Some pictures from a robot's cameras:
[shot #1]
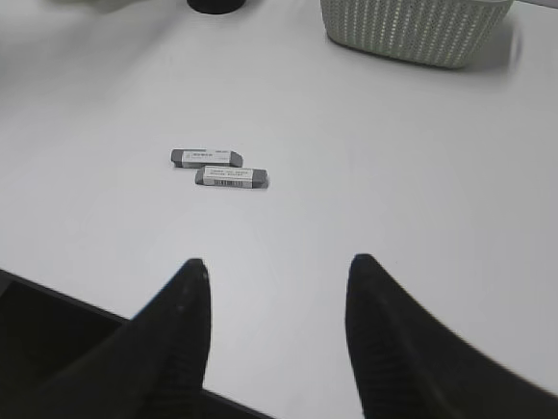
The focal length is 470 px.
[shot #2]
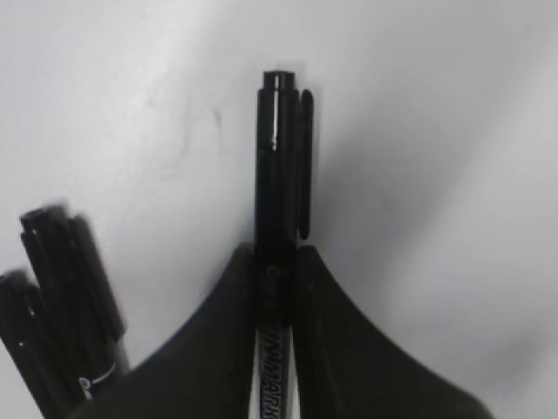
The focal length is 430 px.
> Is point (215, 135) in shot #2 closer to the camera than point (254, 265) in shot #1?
yes
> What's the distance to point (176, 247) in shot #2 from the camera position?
approx. 11.6 cm
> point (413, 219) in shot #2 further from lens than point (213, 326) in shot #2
yes
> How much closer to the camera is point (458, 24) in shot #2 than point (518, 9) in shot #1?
47.5 cm
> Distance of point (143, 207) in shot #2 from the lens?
approx. 11.2 cm
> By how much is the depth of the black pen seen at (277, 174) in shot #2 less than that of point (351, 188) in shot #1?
31.7 cm
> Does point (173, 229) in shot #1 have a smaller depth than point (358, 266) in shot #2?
no
